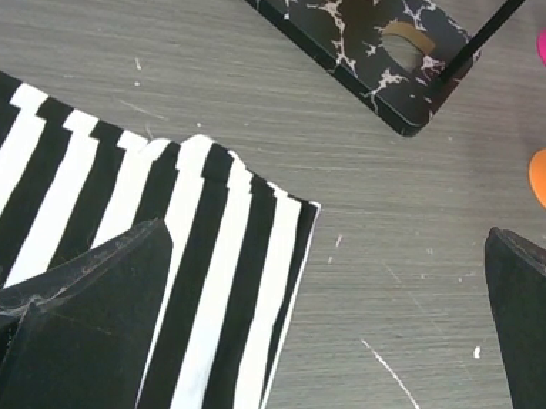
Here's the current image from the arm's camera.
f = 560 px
<question>Along the approach axis only, how far from the fingertips to the striped cloth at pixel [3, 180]? Reply in plain English.</question>
<answer>The striped cloth is 13.7 cm ahead.</answer>
<question>Determine the left-right offset of the striped cloth from the fingertips. Reply in plain English.</question>
<answer>From here, 20.8 cm left.</answer>
